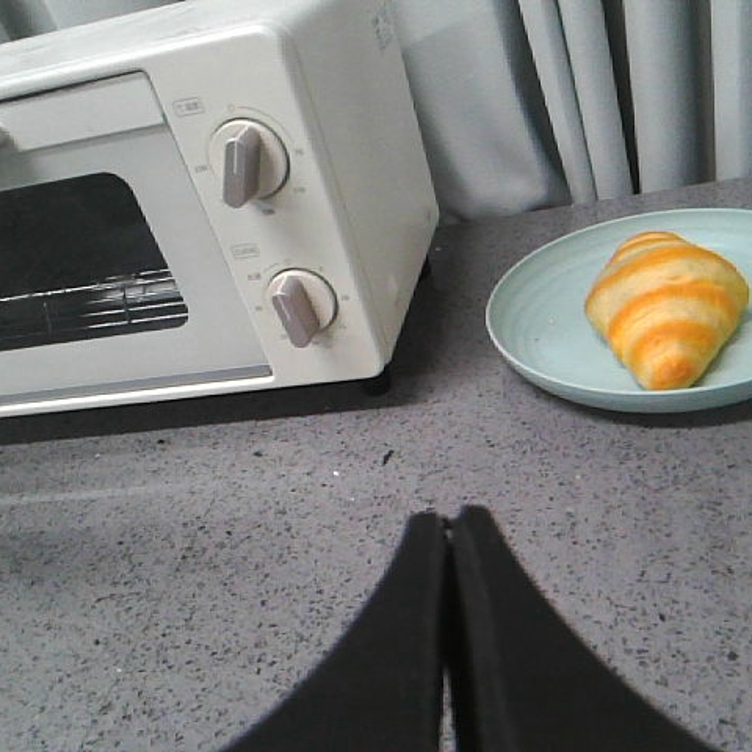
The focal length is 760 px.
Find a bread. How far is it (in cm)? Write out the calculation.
Position in the image: (665, 301)
Edge pixels: (606, 265), (720, 349)
Apparent size = √((720 − 606)² + (349 − 265)²) = 142 px
Physical size ≈ 7.8 cm
Depth = focal length × physical size ÷ apparent size = 760 × 7.8 ÷ 142 = 41.7 cm
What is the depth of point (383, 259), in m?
0.420
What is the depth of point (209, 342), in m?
0.417
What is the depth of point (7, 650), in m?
0.332
